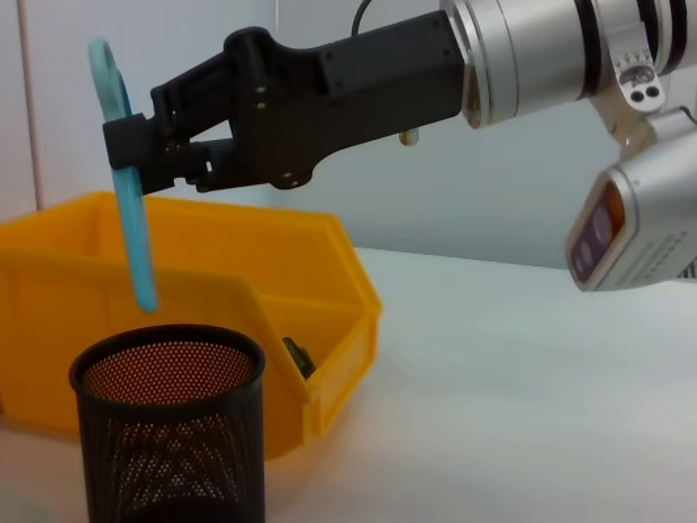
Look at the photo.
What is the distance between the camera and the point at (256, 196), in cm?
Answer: 85.9 cm
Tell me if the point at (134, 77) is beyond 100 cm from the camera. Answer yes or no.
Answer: No
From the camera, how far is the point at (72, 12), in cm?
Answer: 52.3 cm
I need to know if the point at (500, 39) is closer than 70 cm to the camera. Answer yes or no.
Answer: Yes
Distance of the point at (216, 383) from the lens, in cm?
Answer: 38.2 cm
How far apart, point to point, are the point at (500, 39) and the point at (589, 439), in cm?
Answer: 27.4 cm
